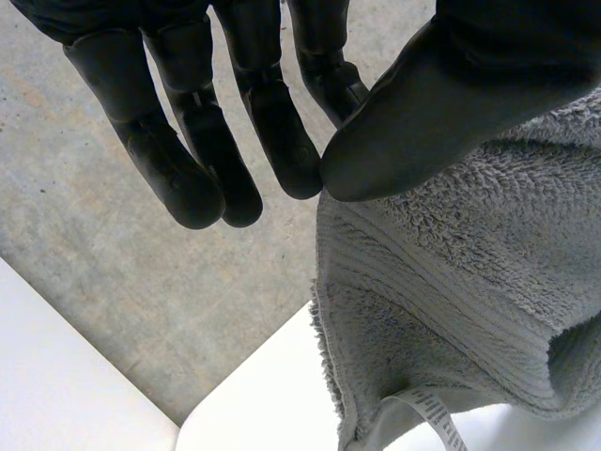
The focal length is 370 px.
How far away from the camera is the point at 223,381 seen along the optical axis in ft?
2.288

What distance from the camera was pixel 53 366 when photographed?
1.752ft

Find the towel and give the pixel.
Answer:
(470, 272)

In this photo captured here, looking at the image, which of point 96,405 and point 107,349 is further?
point 107,349

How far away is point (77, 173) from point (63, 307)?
23.7cm

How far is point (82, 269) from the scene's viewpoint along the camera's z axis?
2.123 feet

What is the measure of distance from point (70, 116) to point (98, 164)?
0.090 metres

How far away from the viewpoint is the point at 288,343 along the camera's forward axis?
635mm

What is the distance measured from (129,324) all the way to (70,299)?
10.8 cm

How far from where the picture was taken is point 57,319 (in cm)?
62.1

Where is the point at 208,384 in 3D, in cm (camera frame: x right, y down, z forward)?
(-17.7, 29.6, 69.5)

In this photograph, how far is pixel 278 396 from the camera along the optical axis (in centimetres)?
52.3

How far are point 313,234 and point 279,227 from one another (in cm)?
6.7

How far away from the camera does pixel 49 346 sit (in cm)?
55.8

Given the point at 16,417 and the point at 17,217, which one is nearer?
the point at 16,417

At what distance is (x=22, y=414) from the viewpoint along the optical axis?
0.438m

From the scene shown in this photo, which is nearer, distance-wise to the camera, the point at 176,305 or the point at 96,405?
the point at 96,405

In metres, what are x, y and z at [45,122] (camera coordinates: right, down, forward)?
(-0.433, -0.180, 0.618)
